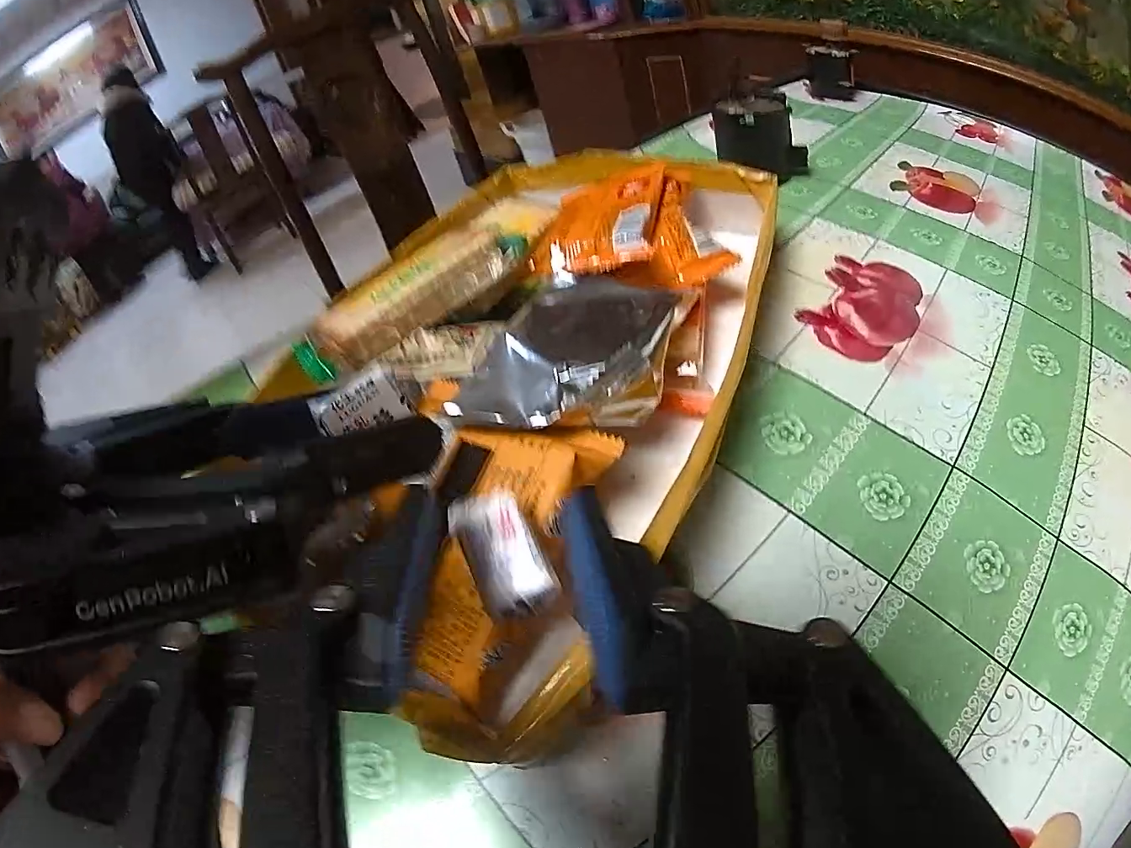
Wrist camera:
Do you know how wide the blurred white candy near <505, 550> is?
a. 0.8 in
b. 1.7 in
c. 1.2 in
a
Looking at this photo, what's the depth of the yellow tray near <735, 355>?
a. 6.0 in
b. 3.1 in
a
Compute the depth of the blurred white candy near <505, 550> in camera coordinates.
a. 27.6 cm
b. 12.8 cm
b
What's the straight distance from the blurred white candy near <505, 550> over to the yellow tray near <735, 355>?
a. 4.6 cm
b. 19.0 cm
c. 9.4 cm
c
